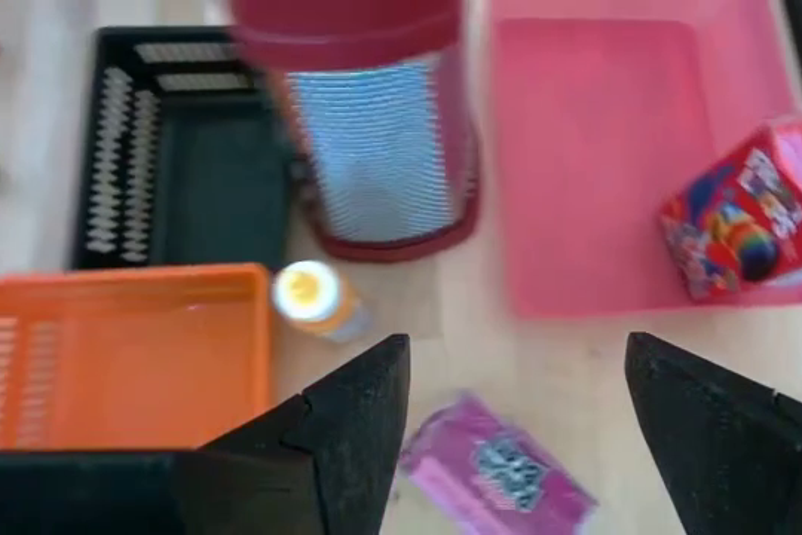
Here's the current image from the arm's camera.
If the image is cropped to the columns between its right edge and the pink pouch's center, is the small yellow bottle @ x=314, y=297's center inside the crop? Answer: no
If the gripper were lined up over the pink pouch but meant to reach the small yellow bottle @ x=314, y=297, which way should it shift in the image, left or right? Answer: left
If the photo is rotated 90 degrees clockwise, which ends up farther left: the small yellow bottle @ x=314, y=297 or the pink pouch? Answer: the pink pouch
